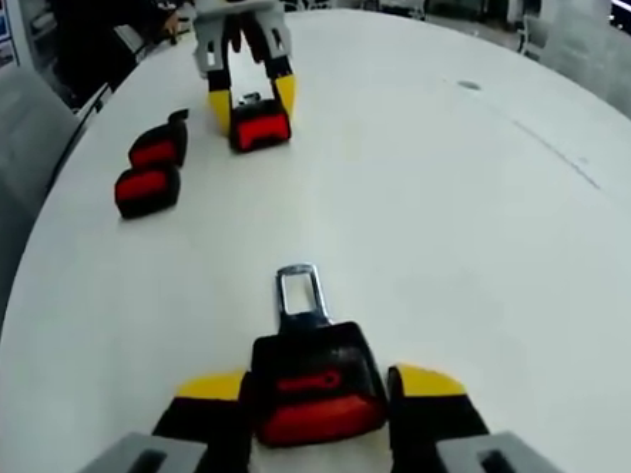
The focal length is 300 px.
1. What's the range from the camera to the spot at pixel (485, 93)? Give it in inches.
14.2
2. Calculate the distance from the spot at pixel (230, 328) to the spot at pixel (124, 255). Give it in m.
0.103
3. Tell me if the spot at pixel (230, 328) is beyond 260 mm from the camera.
Nope.
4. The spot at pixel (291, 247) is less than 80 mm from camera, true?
Nope.
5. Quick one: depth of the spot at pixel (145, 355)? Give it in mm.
131
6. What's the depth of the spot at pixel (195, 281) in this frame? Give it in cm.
16.3
